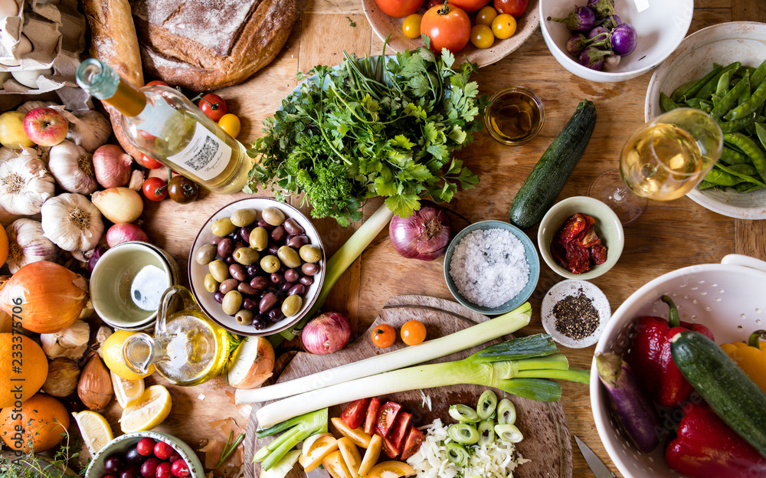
**between the white ceramic bowl located at x=204, y=270 and the glass of white wine which is further from camera
Reply in plain English.**
Between the white ceramic bowl located at x=204, y=270 and the glass of white wine, the one lying at greater depth is the white ceramic bowl.

**What's the z-distance of the bowl of olives located at x=256, y=266 from the camera? Reply in plain English.**
Along the camera's viewing axis, the bowl of olives located at x=256, y=266 is 0.636m out.

**How far off is the leek located at x=449, y=373 from whoever took this picture? Reply in plain English.**
The distance between the lens and the leek located at x=449, y=373 is 0.612m.

